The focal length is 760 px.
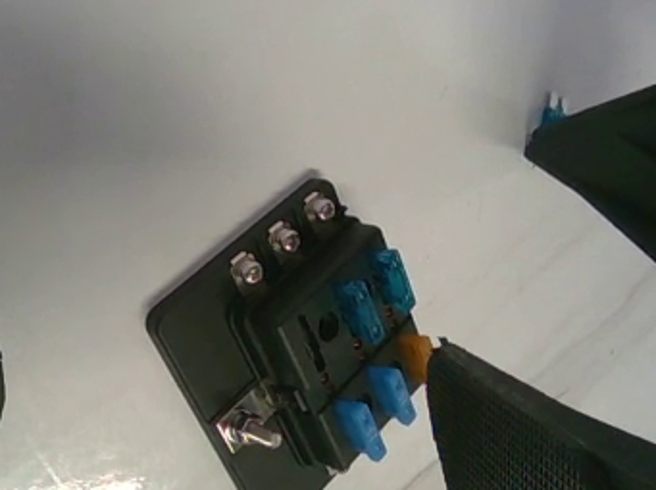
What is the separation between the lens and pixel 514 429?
0.111 meters

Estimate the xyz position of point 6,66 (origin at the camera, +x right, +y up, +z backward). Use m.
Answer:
(-0.071, 0.040, -0.160)

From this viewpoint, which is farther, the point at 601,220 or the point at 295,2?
the point at 601,220

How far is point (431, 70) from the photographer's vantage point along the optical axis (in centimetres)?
26.6

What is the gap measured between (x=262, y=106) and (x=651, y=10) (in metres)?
0.239

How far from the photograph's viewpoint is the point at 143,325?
189 millimetres

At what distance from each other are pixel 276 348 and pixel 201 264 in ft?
0.100

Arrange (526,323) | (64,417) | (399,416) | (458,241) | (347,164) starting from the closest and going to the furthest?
1. (64,417)
2. (399,416)
3. (347,164)
4. (458,241)
5. (526,323)

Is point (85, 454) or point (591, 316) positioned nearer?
point (85, 454)

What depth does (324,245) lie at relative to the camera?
0.211 meters

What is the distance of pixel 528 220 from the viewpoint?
12.16 inches

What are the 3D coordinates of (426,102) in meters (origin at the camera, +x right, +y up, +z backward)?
(0.032, 0.048, -0.265)

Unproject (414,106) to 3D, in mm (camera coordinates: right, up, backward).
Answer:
(28, 46, -261)

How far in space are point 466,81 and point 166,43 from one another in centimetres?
12.7

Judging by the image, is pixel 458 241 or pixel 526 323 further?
pixel 526 323

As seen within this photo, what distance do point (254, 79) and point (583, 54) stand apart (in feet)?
0.581

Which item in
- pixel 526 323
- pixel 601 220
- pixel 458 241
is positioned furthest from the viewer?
pixel 601 220

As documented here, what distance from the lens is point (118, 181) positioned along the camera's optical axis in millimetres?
182

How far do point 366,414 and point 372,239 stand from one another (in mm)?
47

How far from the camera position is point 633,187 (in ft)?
0.827

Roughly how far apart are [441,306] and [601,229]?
0.368 feet

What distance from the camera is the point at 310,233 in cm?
21.1

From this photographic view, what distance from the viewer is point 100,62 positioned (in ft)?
0.581
